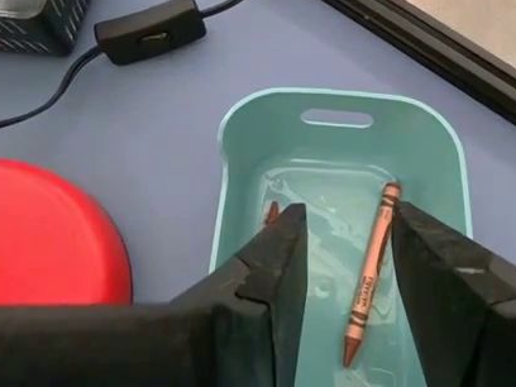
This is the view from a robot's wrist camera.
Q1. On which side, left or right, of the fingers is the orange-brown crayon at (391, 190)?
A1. right

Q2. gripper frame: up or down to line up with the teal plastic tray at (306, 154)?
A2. It's down in the gripper's frame.

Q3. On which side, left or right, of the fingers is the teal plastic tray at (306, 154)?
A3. left

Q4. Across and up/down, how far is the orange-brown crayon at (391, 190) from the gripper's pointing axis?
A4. Go 31 mm right and 37 mm down.

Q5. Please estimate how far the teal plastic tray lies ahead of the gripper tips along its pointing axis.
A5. The teal plastic tray is 114 mm ahead.

